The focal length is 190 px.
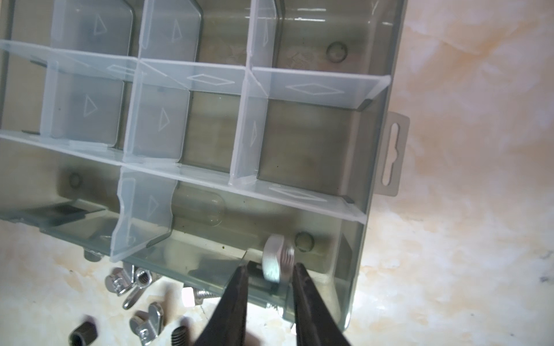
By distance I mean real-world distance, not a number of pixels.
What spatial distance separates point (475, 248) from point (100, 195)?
12.98 inches

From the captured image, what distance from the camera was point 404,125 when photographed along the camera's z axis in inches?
4.34

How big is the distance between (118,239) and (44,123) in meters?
0.097

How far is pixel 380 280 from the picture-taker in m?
0.149

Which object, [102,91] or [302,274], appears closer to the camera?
[302,274]

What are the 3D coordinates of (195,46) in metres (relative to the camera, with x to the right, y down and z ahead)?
(-0.068, -0.102, 0.174)

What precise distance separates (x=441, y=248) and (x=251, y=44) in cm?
18.4

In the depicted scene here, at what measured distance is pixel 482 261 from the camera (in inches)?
5.38

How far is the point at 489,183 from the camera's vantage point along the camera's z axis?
5.34 inches

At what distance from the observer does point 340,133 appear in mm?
153

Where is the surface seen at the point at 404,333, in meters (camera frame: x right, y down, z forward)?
(0.101, 0.116, 0.146)

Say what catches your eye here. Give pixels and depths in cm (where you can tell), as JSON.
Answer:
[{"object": "silver hex bolt", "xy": [277, 257]}, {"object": "organizer case", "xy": [381, 150], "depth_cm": 10.6}]

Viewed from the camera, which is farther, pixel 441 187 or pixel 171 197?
pixel 171 197

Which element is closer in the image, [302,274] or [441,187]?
[302,274]

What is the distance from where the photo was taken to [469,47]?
0.137 metres

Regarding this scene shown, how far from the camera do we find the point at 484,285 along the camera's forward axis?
0.137m

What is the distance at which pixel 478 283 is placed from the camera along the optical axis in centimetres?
13.7

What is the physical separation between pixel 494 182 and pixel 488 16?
0.108 meters
